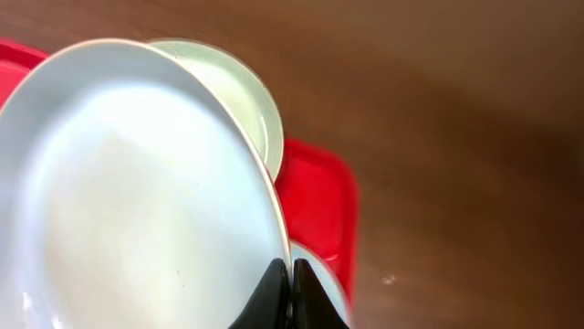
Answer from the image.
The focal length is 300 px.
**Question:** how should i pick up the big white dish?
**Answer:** grip the rim firmly, move it slowly

**Question:** How far does the camera sit from point [219, 307]? In mm, please.
**Answer:** 117 millimetres

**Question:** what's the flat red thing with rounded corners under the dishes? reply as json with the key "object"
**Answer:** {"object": "tray"}

**Question:** Estimate depth: point [299, 79]. In mm, please.
**Answer:** 393 millimetres

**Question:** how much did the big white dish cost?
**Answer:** can't tell from the photo

**Question:** Estimate the distance from the camera to the plates at pixel [128, 191]. In mm, please.
**Answer:** 141 millimetres

